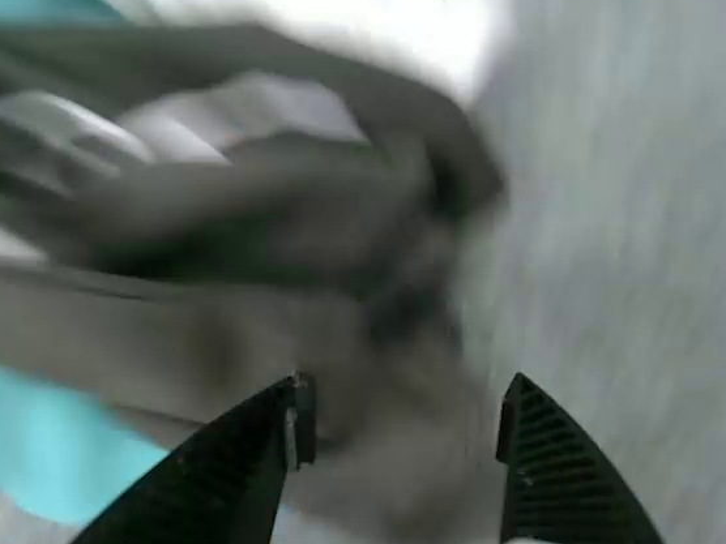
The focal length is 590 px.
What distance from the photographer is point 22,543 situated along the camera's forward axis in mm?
243

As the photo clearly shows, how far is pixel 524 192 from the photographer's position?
0.785ft

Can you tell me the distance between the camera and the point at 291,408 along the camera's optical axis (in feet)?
0.39

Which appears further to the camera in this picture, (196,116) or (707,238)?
(707,238)

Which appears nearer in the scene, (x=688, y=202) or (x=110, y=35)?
(x=110, y=35)

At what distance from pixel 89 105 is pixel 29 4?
4.2cm

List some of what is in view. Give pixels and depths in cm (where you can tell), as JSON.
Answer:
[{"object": "rumpled dark grey shirt", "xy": [260, 272], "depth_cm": 21.9}, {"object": "pale cloth", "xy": [325, 11], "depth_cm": 22.2}, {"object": "teal shirt", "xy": [24, 442]}]

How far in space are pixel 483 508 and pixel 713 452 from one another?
10.3 centimetres

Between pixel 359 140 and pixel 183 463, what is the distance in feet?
0.50

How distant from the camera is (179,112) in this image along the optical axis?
21.1cm

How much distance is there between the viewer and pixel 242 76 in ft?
0.72

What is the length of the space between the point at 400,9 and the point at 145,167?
11.1 cm

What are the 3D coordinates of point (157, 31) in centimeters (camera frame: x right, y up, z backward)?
(-7.5, 8.7, -21.4)

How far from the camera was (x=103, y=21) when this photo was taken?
21.2 centimetres

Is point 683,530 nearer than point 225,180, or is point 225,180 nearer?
point 225,180

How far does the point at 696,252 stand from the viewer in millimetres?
249

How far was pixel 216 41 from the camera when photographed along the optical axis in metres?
0.22

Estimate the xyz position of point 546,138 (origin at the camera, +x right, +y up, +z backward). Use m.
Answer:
(0.072, 0.052, -0.238)
